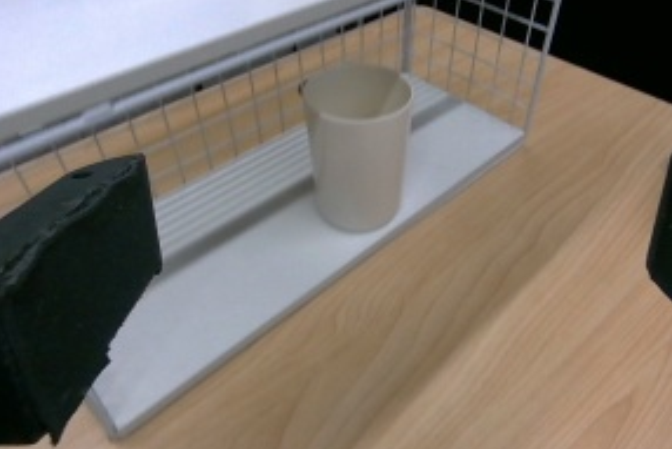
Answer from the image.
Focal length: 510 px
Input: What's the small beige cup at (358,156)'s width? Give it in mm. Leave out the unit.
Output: 61
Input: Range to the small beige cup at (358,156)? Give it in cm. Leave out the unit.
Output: 32.2
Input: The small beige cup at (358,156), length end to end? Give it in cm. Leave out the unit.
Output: 11.9
